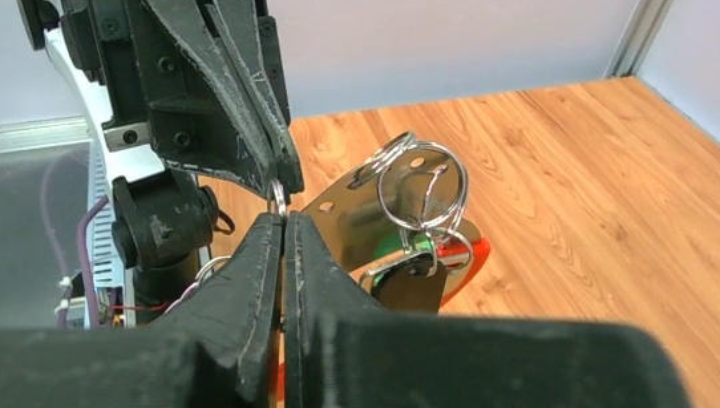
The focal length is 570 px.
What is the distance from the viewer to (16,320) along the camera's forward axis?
52.0cm

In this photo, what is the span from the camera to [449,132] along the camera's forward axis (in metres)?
0.80

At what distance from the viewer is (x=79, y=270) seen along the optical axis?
1.871 feet

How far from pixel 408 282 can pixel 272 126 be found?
0.198 feet

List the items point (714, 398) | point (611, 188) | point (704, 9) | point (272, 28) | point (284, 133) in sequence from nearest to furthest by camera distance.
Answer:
point (284, 133) < point (272, 28) < point (714, 398) < point (611, 188) < point (704, 9)

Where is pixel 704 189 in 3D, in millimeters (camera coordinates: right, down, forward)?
(426, -21, 774)

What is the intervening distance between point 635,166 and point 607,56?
268mm

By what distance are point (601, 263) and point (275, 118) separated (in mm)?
576

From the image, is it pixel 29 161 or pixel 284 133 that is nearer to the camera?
pixel 284 133

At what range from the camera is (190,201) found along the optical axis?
470mm

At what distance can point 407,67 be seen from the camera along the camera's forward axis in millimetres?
851

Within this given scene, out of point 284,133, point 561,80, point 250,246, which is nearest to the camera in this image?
point 250,246

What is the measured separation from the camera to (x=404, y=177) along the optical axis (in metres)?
0.14

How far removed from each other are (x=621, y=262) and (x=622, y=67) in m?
0.45

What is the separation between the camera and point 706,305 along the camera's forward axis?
25.27 inches

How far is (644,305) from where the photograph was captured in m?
0.63

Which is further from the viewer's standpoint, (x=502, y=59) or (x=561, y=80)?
(x=561, y=80)

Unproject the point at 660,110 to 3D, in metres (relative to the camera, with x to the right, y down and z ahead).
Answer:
(0.438, -0.140, 0.894)

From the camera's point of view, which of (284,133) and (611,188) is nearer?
(284,133)

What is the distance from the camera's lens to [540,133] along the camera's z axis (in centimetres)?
82.4

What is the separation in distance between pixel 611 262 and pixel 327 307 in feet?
2.11

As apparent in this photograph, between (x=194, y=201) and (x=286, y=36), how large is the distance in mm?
357

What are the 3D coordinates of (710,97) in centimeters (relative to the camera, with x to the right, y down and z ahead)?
(49.4, -15.4, 87.2)
